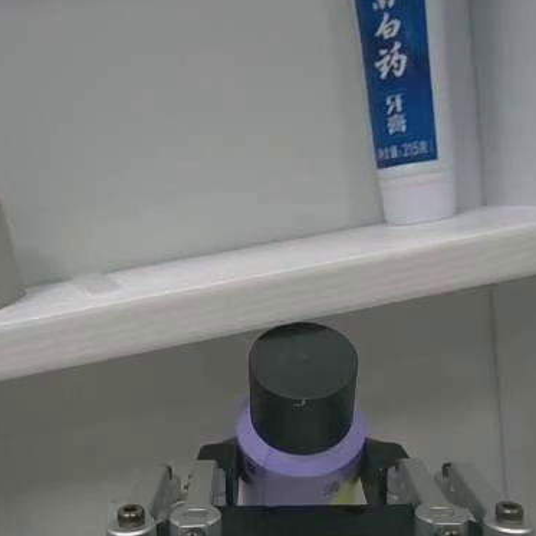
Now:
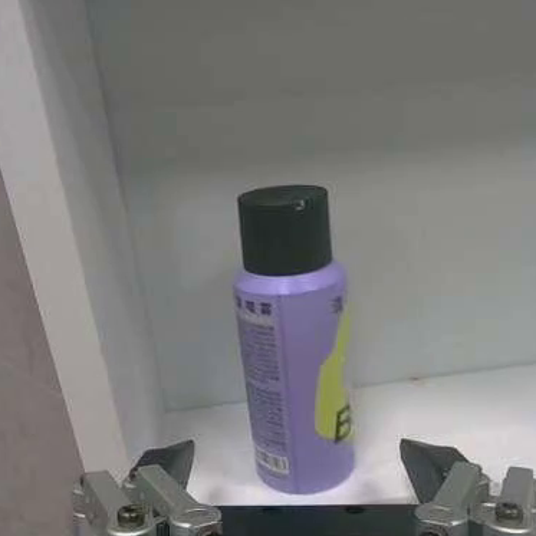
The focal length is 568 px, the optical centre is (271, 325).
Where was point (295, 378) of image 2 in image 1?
out of view
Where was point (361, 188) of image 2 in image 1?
hidden
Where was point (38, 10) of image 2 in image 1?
out of view
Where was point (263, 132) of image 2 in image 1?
[123, 446]
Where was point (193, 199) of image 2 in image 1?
[61, 511]
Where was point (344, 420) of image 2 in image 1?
out of view
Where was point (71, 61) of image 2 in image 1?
out of view
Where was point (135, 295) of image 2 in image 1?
out of view
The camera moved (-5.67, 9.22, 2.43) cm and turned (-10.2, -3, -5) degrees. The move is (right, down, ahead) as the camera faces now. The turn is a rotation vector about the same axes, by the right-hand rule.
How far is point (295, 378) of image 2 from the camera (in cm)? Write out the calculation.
In image 1: out of view, so can't triangulate
Estimated depth ≈ 21.6 cm
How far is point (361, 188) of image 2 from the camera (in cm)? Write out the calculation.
In image 1: hidden, so can't triangulate
Estimated depth ≈ 27.6 cm
